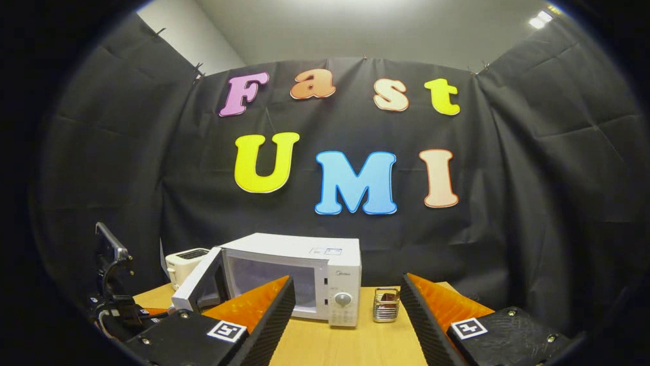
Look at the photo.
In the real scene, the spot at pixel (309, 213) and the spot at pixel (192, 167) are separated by 28.1 inches, point to point.
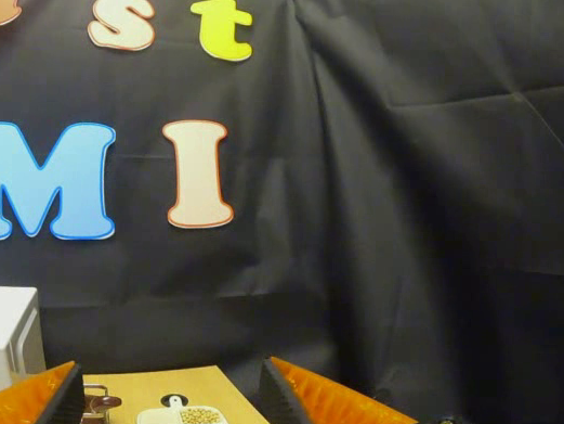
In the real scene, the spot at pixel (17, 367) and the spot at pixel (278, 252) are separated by 26.1 inches, point to point.
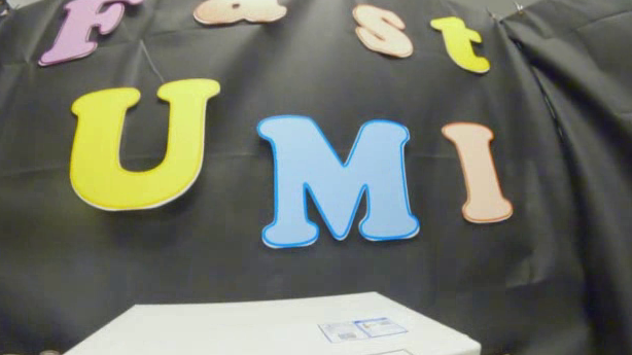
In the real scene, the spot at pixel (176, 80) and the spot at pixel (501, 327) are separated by 41.3 inches, point to point.
